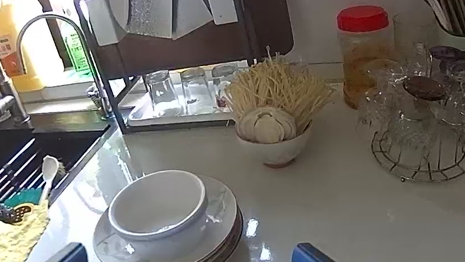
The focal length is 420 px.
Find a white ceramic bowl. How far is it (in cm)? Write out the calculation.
Position in the image: (275, 154)
Edge pixels: (245, 153), (305, 144)
Size in pixels = sqrt((305 - 245)**2 + (153 - 144)**2) = 61 px
Actual size ~ 8.8 cm
Distance from the camera = focal length * actual size / size in pixels = 420 * 8.8 / 61 = 60.6 cm
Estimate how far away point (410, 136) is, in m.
0.486
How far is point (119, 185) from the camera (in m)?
0.695
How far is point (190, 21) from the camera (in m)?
0.694
